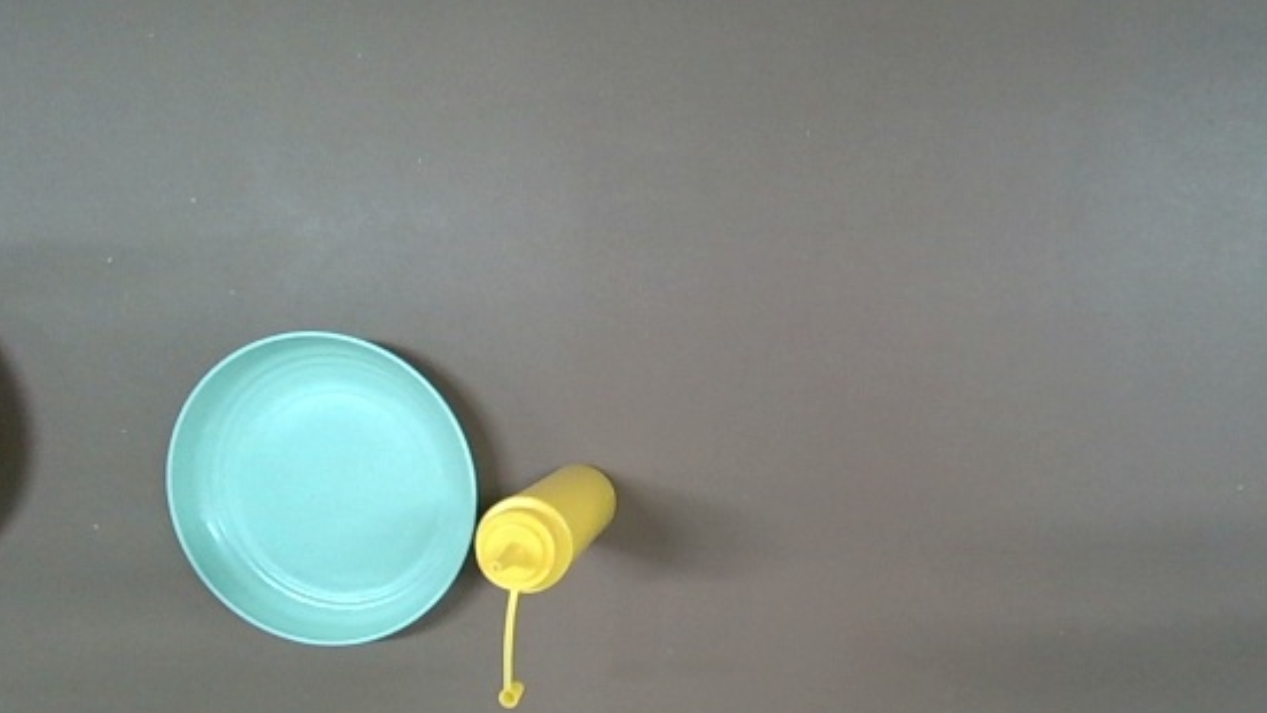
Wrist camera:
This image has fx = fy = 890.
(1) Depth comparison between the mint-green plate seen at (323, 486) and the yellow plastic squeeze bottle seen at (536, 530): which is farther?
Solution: The mint-green plate
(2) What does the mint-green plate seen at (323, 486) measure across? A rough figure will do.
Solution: 198 mm
